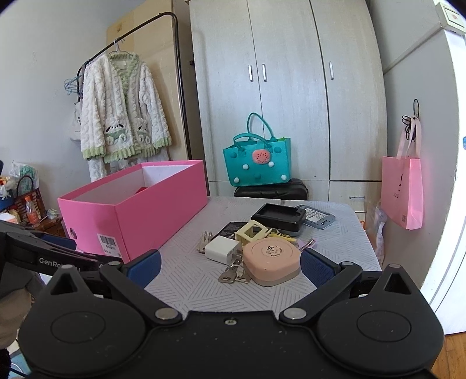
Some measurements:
To be placed on the white charger cube at column 220, row 249, does the black case at column 295, row 190 have to go down or up in the frame?

down

Looking at the picture, would you say the white charger cube at column 220, row 249 is left or right of the black case at column 295, row 190?

left

Is the white charger cube at column 220, row 249 more than 10 cm wide?

no

Toward the black case at column 295, row 190: does the white charger cube at column 220, row 249 go closer to the camera or farther from the camera?

farther

